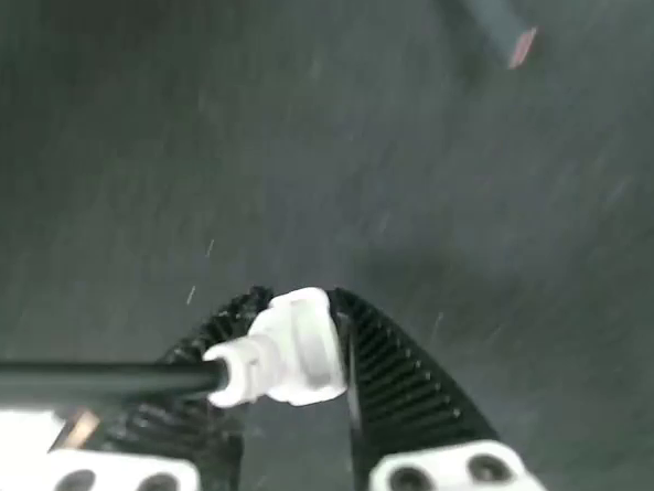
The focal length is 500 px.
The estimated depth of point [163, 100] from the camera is 0.136 meters.
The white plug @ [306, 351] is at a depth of 0.117 meters.
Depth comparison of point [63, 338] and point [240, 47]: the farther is point [63, 338].
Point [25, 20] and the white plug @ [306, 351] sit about 0.109 meters from each other.
